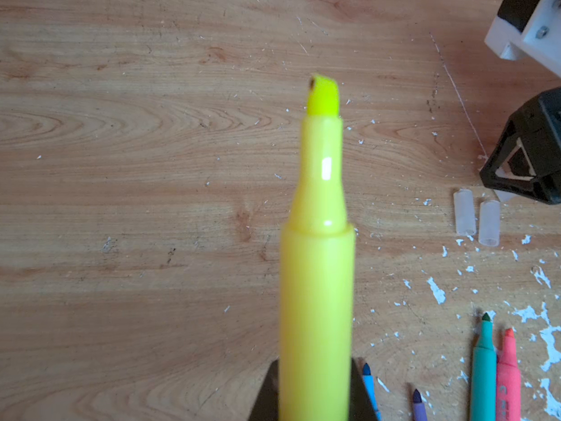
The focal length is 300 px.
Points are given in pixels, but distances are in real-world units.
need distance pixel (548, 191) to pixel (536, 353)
About 12.2 cm.
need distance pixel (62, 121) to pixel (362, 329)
About 31.0 cm.
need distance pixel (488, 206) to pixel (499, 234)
About 2.5 cm.
